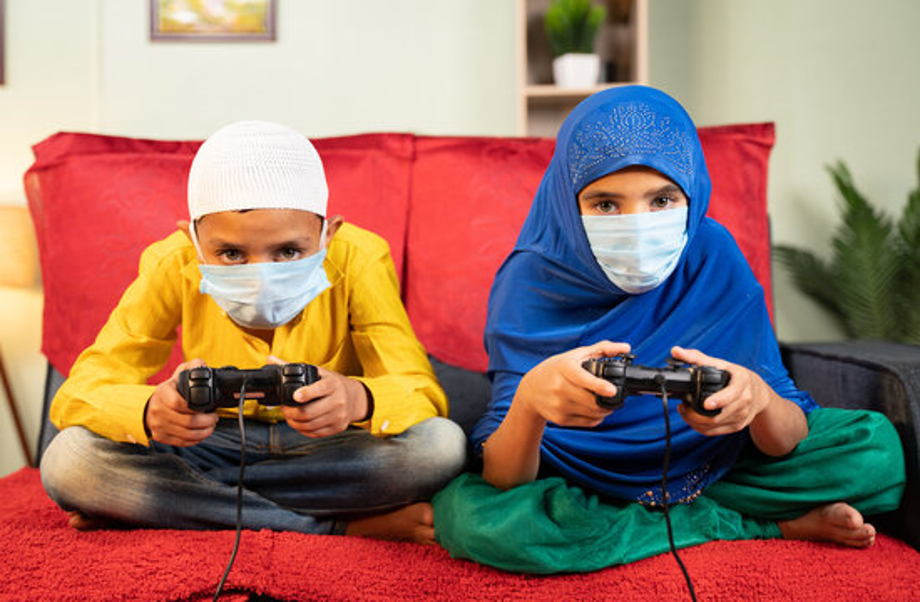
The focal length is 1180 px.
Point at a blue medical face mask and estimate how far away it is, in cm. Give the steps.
Pixel: (265, 290)
Edges: (201, 291), (328, 283)
Apparent span = √((328 - 201)² + (291 - 283)²) = 127 px
True span ≈ 15.2 cm
Depth = focal length · true span / apparent span = 1180 · 15.2 / 127 = 141.2 cm
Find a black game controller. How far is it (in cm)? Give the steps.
Pixel: (256, 382)
Edges: (179, 390), (318, 378)
Apparent span = √((318 - 179)² + (390 - 378)²) = 140 px
True span ≈ 15.3 cm
Depth = focal length · true span / apparent span = 1180 · 15.3 / 140 = 129.0 cm
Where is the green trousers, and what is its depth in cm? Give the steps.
Pixel: (713, 515)
Edges: (442, 542), (904, 462)
Apparent span = √((904 - 442)² + (542 - 462)²) = 469 px
True span ≈ 57.0 cm
Depth = focal length · true span / apparent span = 1180 · 57.0 / 469 = 143.4 cm
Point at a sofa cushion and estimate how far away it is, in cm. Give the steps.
Pixel: (149, 203)
Edges: (39, 243), (410, 163)
Apparent span = √((410 - 39)² + (243 - 163)²) = 380 px
True span ≈ 57.8 cm
Depth = focal length · true span / apparent span = 1180 · 57.8 / 380 = 179.5 cm
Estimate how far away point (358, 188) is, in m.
1.899
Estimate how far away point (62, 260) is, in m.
1.766
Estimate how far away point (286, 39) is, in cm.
233.0
